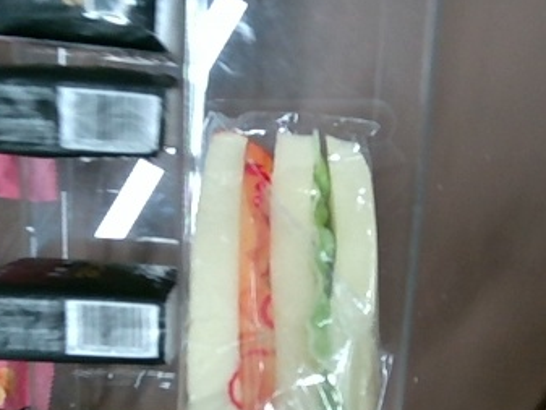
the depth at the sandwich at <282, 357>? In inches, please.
5.0 inches
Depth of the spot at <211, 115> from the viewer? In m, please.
0.347 meters
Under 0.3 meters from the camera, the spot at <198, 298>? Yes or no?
Yes
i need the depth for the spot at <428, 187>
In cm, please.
34.2 centimeters
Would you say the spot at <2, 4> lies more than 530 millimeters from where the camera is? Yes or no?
No
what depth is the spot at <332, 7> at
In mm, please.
336 millimeters
